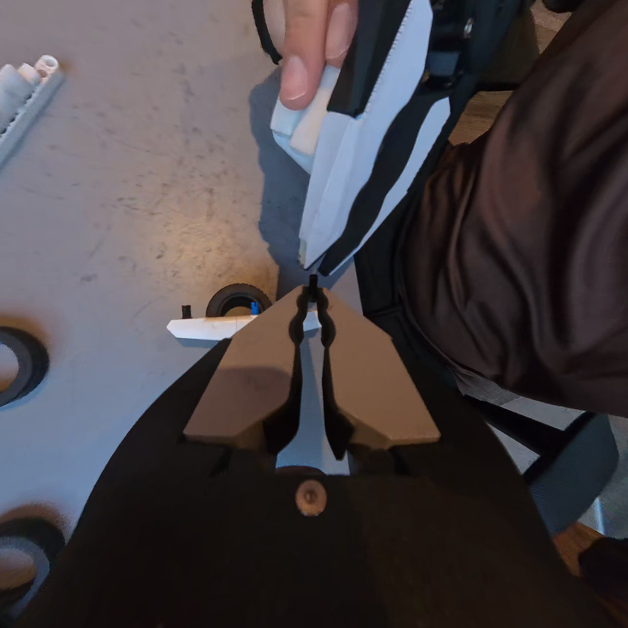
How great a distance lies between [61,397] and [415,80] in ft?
0.78

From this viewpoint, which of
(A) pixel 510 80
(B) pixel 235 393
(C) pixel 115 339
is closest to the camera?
(B) pixel 235 393

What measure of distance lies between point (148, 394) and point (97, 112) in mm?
180

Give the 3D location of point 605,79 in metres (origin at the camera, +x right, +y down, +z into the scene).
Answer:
(0.221, -0.178, 0.199)

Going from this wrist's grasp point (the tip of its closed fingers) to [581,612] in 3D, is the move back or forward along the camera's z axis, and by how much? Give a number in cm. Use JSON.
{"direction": "back", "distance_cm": 11.2}

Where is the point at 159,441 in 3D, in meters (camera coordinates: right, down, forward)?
(-0.037, 0.030, 0.063)

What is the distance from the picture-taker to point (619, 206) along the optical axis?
196mm

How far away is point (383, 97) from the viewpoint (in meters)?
0.09

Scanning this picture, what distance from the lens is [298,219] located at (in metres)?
0.21

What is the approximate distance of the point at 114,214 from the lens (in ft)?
0.54

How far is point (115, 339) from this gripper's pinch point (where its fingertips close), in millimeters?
127

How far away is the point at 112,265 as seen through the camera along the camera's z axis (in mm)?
164

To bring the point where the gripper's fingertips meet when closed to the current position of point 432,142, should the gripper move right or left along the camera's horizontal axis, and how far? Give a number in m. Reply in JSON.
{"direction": "right", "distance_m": 0.062}

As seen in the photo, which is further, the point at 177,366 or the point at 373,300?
the point at 373,300

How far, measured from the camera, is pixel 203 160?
0.18 meters

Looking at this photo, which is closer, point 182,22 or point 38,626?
point 38,626

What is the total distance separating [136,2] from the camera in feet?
0.57

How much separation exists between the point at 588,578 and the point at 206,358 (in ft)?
1.24

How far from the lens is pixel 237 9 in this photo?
197 mm

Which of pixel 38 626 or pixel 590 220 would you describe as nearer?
pixel 38 626

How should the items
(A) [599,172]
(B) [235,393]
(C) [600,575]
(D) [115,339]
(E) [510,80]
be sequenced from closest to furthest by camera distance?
(B) [235,393] < (D) [115,339] < (A) [599,172] < (C) [600,575] < (E) [510,80]

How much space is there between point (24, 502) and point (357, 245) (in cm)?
23.0

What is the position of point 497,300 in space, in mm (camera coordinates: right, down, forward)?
(188, -14, 269)

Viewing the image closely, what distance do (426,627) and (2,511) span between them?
220mm

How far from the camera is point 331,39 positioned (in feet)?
0.33

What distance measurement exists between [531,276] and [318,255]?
23.0cm

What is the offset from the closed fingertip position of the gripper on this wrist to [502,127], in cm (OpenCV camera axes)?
(18.6, -16.9, 10.7)
